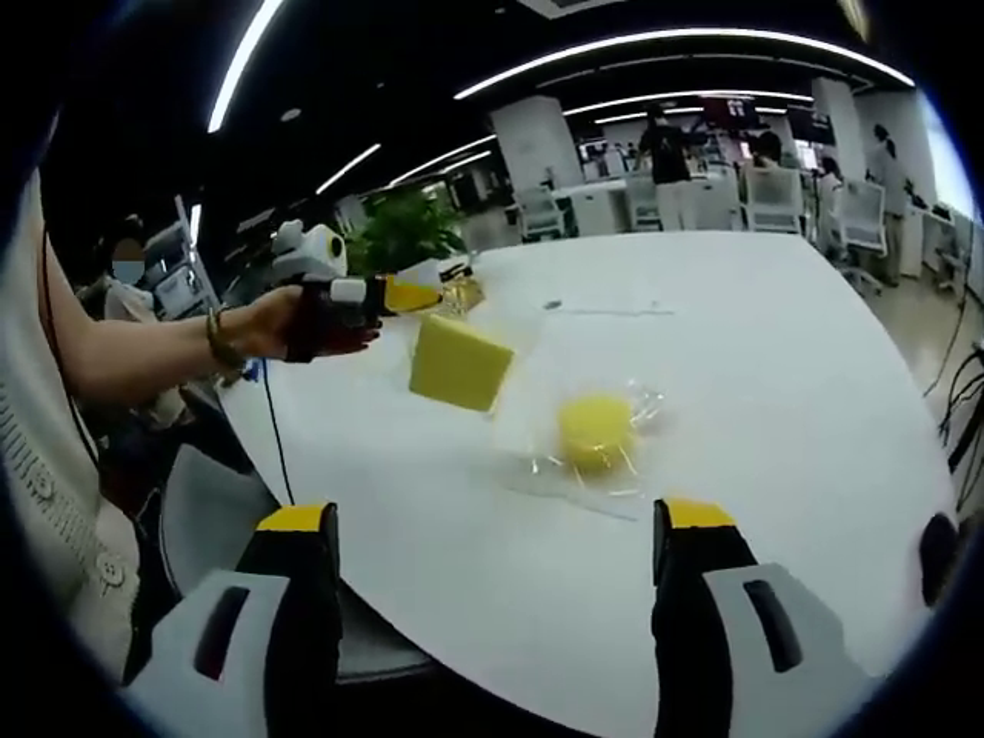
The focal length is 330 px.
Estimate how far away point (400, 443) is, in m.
0.433
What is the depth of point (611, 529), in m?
0.241
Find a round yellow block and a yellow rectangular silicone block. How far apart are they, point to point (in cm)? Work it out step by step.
Round yellow block: pixel (592, 422), depth: about 30.7 cm
Yellow rectangular silicone block: pixel (458, 365), depth: about 28.6 cm
Gap in the image plane: about 14.0 cm
Depth gap = 30.7 - 28.6 = 2.1 cm
Distance = sqrt(gap in the image plane^2 + depth gap^2) = sqrt(14.0^2 + 2.1^2) = 14.2 cm
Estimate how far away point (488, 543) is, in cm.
26.7
